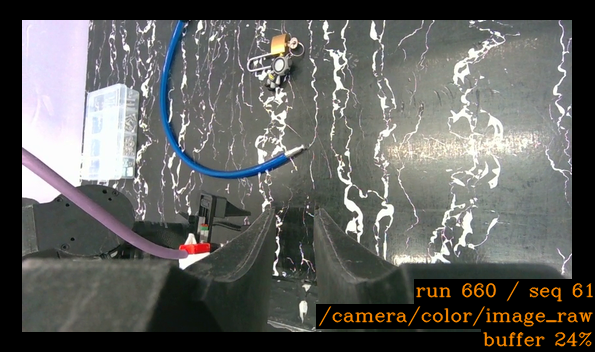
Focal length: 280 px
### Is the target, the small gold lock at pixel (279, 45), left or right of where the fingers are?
Left

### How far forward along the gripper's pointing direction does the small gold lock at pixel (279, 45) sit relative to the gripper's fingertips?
35.4cm

